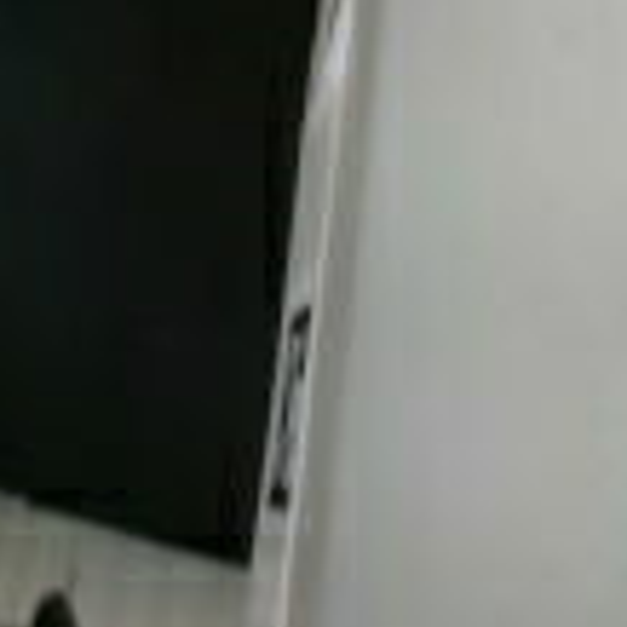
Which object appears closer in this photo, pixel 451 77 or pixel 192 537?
pixel 451 77

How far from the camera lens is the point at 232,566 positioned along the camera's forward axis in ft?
0.712

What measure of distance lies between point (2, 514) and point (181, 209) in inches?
2.21

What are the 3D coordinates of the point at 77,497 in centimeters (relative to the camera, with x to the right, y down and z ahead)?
(-5.3, 2.3, 21.5)

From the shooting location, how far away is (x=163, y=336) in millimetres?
205

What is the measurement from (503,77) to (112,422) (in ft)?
0.449

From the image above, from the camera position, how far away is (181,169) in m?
0.195

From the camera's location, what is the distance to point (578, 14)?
9.2cm

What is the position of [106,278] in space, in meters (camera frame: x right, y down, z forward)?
(-0.044, -0.004, 0.202)

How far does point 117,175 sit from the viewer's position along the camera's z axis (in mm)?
196

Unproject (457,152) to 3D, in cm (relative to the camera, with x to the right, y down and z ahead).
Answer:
(1.5, -0.9, 9.2)

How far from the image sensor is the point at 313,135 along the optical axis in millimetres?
177

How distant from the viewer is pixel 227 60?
18.9 centimetres

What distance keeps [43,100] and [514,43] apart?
0.126m

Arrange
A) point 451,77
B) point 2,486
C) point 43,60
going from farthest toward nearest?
point 2,486 → point 43,60 → point 451,77

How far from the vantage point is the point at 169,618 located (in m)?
0.205

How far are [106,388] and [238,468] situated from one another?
31 mm

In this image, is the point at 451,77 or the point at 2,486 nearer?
the point at 451,77

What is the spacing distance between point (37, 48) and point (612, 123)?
13.0cm

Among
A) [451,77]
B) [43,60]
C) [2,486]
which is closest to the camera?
[451,77]

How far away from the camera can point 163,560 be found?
214 mm

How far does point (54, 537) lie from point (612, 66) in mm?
154
